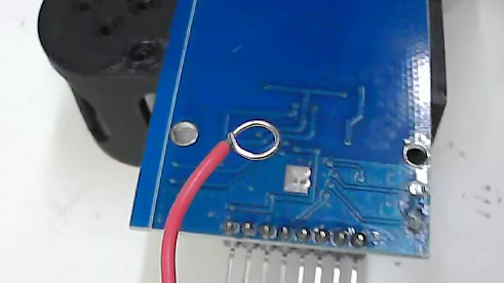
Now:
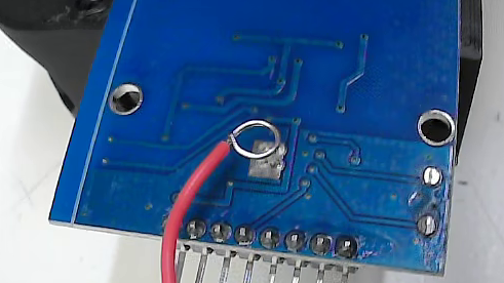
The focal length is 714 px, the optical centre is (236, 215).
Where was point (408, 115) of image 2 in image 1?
[396, 146]
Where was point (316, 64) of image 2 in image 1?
[328, 108]
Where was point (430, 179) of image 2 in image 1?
[414, 191]
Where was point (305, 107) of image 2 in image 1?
[322, 140]
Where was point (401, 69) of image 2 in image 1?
[390, 111]
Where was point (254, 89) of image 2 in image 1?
[283, 127]
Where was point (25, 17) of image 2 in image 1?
[85, 64]
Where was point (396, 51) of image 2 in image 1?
[386, 98]
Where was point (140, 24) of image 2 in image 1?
[189, 74]
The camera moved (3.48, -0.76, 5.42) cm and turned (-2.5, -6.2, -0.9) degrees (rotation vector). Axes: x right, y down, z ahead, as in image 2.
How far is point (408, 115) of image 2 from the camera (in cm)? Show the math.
Match in image 1: (396, 146)
Lens distortion: too large to triangulate
Depth ≈ 15.5 cm
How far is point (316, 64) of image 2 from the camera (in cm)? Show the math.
Match in image 1: (328, 108)
Lens distortion: too large to triangulate
Depth ≈ 16.2 cm
